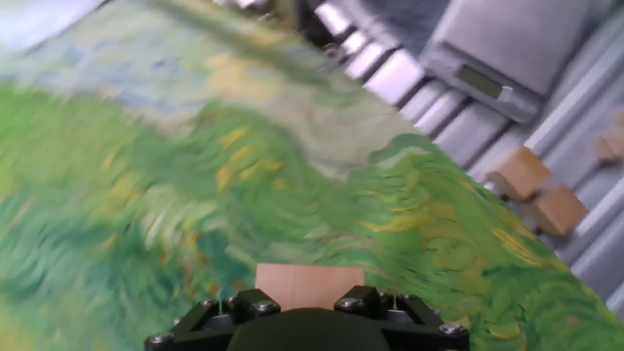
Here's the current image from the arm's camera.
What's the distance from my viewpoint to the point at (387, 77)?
16.2 inches
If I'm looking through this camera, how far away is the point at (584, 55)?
15.0 inches
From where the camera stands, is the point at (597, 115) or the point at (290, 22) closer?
the point at (597, 115)
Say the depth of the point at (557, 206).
14.8 inches
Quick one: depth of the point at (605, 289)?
14.1 inches
